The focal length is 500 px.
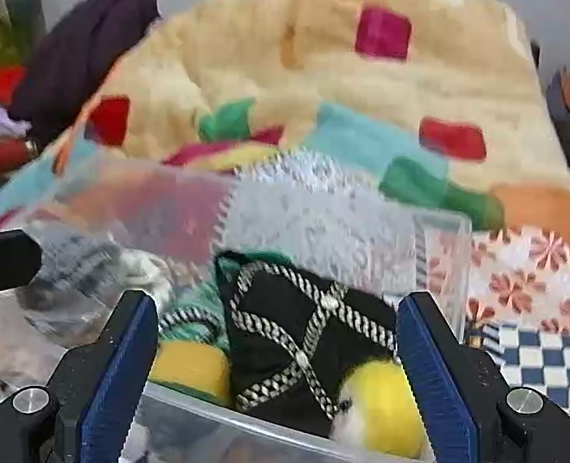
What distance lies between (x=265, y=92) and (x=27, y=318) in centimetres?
54.3

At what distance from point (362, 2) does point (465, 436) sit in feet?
2.56

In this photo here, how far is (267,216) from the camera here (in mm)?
398

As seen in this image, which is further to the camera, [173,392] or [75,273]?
[75,273]

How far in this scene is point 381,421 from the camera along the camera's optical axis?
18.2 cm

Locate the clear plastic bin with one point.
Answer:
(288, 442)

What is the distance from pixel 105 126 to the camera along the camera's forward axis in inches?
29.52

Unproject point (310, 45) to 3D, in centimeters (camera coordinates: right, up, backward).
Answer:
(4.1, 28.7, -73.9)

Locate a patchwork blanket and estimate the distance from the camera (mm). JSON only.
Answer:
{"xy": [329, 66], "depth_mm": 709}

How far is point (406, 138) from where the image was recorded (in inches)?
22.86

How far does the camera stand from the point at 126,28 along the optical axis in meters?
0.91

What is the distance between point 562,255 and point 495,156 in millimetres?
185

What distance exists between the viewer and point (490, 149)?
0.57 metres

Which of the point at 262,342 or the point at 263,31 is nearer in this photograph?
the point at 262,342

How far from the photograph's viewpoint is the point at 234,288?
260mm

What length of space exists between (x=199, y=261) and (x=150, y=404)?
21.1 centimetres

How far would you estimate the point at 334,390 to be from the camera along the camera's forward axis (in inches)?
9.19

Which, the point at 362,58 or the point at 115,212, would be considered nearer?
the point at 115,212

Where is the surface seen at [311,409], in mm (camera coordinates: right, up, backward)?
(12, -83, -222)

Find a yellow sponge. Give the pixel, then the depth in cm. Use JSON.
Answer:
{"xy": [190, 370], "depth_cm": 20.3}

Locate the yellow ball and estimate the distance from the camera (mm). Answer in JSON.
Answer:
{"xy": [382, 411], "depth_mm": 184}
